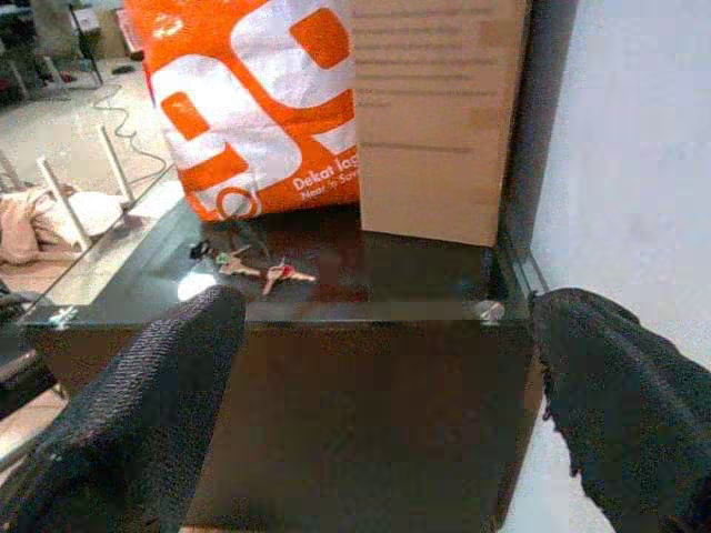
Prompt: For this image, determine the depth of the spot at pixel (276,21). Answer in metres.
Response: 0.486 metres.

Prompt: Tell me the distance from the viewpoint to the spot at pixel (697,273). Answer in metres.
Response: 0.241 metres.

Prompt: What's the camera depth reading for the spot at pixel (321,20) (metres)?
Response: 0.490 metres.

